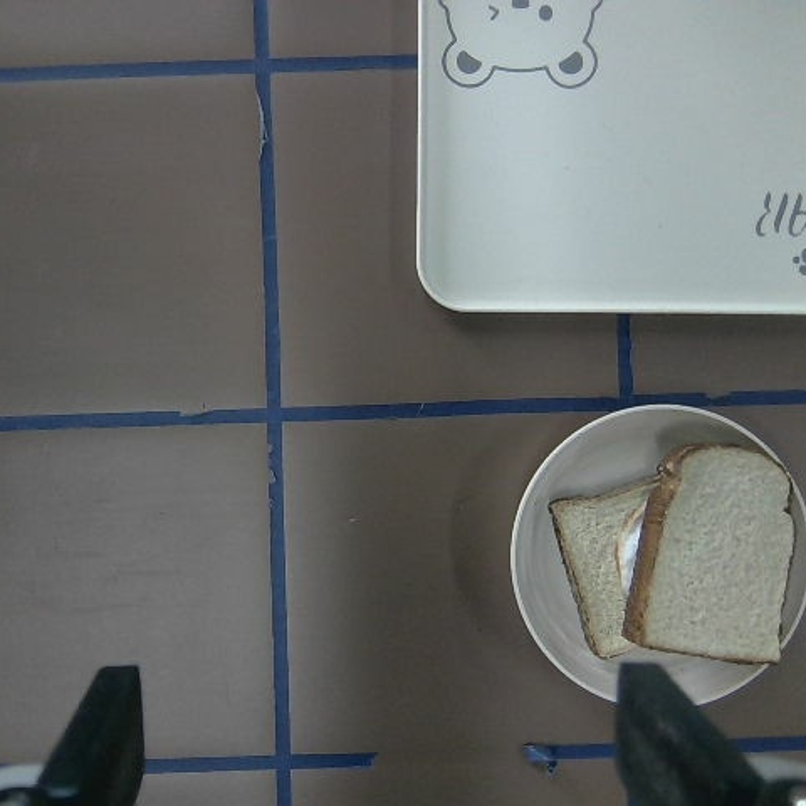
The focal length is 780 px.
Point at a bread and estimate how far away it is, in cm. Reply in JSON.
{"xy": [716, 538], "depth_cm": 48.4}
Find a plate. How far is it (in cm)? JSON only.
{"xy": [618, 449], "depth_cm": 52.4}
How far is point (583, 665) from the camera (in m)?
0.514
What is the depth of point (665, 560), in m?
0.474
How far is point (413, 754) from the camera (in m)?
0.530
